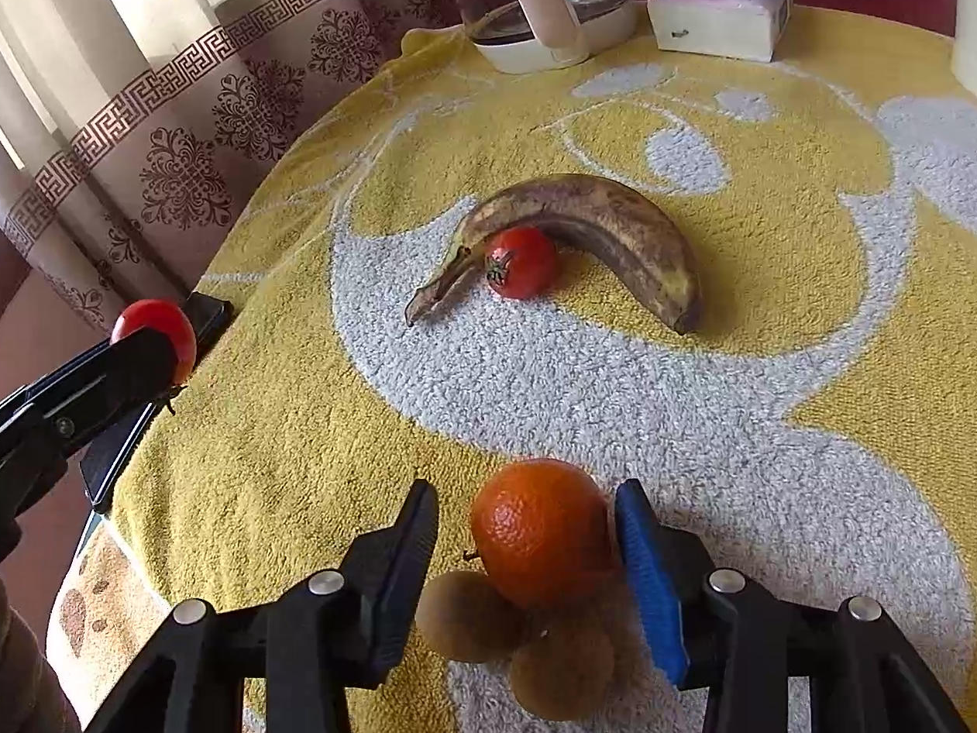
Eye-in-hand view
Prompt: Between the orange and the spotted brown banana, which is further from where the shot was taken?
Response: The spotted brown banana.

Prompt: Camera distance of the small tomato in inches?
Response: About 7.0 in.

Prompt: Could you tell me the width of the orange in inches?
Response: About 1.3 in.

